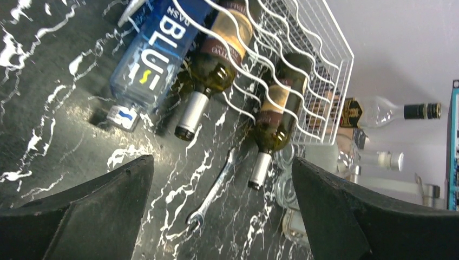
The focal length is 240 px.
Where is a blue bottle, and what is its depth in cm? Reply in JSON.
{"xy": [142, 78], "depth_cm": 26.3}
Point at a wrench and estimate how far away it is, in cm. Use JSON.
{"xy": [196, 216], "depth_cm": 40.4}
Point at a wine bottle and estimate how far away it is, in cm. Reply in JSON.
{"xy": [370, 112], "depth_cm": 45.9}
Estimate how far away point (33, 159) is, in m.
0.26
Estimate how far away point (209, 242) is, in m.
0.42
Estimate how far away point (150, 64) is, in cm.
26.9
